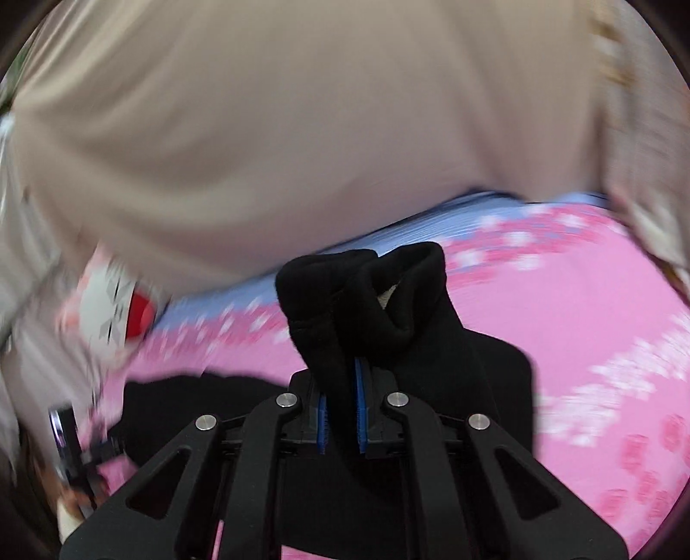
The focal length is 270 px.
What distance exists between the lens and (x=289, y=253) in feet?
1.516

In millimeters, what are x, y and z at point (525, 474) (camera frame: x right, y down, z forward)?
(48, 51, 46)

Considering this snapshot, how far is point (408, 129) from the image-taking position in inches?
11.68

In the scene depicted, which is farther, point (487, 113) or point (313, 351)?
point (487, 113)

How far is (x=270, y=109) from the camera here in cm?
26.8

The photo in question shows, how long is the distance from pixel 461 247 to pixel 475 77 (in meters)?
0.254

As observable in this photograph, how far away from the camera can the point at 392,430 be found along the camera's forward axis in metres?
0.070

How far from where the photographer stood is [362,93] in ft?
0.853

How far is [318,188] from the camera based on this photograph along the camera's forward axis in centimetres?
35.8

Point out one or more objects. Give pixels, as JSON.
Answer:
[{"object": "black pants", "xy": [367, 293]}]

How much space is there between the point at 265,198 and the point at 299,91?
0.538 feet

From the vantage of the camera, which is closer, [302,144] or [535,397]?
[535,397]

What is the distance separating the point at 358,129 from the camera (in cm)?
29.5

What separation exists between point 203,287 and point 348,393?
0.565m

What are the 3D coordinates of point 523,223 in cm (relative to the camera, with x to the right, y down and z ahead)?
(28.0, -9.9, 35.4)

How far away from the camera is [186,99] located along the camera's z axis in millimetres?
240

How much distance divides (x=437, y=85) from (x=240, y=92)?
9.55 inches

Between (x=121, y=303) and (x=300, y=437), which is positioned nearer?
(x=300, y=437)
